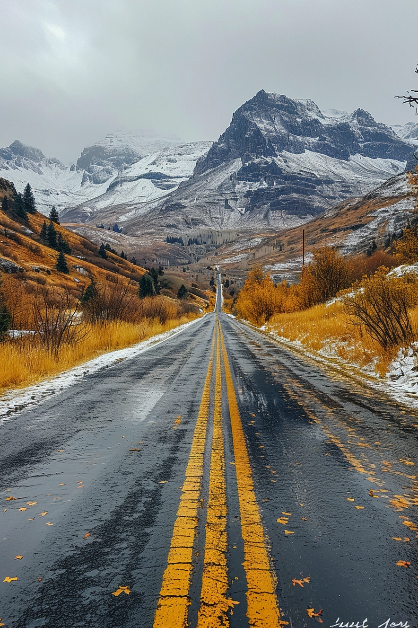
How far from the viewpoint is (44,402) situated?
5.82 m

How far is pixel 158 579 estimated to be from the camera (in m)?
1.78

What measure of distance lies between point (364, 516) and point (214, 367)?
6.75 meters

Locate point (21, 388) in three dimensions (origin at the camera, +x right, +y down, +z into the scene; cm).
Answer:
(-377, 151, 696)

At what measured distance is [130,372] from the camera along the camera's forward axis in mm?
8642

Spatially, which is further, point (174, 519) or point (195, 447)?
point (195, 447)

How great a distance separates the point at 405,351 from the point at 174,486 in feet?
23.2

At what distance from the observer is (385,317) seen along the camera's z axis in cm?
881

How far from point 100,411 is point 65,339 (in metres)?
6.03

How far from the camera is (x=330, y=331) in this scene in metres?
13.5

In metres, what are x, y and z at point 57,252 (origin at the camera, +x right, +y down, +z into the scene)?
(-23.00, -9.40, 52.53)

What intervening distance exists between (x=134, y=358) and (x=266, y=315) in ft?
65.7

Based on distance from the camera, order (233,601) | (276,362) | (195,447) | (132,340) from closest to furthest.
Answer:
1. (233,601)
2. (195,447)
3. (276,362)
4. (132,340)

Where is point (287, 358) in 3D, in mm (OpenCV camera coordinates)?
(2459, 1408, 10739)

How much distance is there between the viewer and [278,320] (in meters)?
24.9

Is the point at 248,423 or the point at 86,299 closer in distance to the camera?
the point at 248,423

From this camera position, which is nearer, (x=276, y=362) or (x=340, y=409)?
(x=340, y=409)

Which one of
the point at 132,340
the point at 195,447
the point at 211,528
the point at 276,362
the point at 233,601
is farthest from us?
the point at 132,340

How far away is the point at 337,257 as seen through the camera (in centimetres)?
2238

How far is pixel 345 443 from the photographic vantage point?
3777mm

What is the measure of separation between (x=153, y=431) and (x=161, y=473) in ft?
3.99

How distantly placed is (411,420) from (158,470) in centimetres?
356

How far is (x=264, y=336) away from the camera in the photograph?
66.2ft
